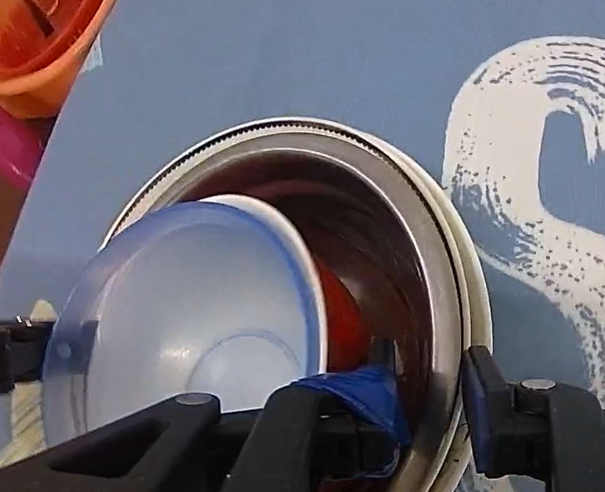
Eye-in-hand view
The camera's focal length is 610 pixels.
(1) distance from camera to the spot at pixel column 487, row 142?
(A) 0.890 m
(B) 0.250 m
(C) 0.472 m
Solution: B
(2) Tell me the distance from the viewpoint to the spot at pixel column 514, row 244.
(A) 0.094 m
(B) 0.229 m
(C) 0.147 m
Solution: B
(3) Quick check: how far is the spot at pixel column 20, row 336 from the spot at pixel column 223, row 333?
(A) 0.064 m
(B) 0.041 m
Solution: A
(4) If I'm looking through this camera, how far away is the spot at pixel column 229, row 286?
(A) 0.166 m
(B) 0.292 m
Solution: A
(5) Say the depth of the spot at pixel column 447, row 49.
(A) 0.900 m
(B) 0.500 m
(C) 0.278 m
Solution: C
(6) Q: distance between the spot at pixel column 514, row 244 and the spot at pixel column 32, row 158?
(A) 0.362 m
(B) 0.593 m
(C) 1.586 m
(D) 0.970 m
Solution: B
